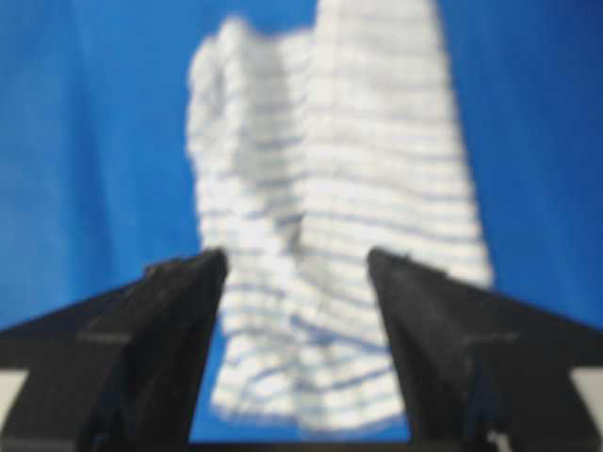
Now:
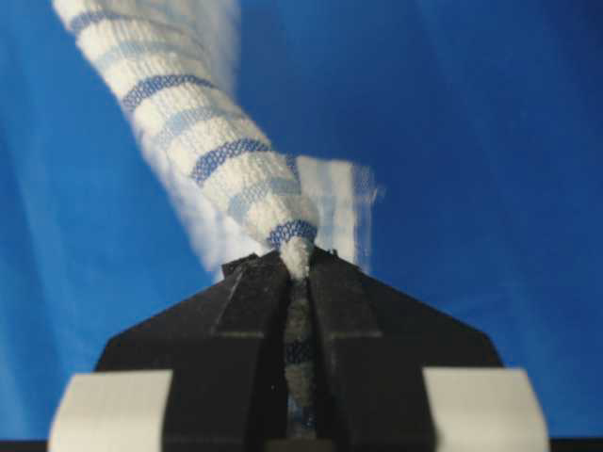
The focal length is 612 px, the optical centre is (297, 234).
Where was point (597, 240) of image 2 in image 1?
out of view
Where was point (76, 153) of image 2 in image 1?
[158, 149]
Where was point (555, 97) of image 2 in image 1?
out of view
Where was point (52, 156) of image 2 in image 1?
[135, 149]
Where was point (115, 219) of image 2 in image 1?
[187, 212]
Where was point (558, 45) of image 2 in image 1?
out of view
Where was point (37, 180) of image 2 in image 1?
[119, 169]
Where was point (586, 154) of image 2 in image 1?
out of view
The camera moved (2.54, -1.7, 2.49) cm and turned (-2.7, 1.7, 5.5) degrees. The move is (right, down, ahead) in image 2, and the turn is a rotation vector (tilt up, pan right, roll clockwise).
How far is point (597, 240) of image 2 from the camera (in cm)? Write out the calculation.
In image 1: out of view, so can't triangulate
Depth by eye ≈ 38.7 cm
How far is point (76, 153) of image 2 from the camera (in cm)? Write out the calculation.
In image 1: (158, 149)
Lens distortion: small
Without the rotation = (158, 149) rotated by (2.7, -1.7, -5.5) degrees = (129, 134)
Parallax in x = 129 - 76 = 53 px
Pixels from centre = 129 - 297 = -168 px
Depth = (focal length × move right - pixels from centre × move ahead) / parallax = (612 × 2.54 - (-168) × 2.49) / 53 = (1554.48 - (-418.32)) / 53 = 1972.8 / 53 = 37.2 cm
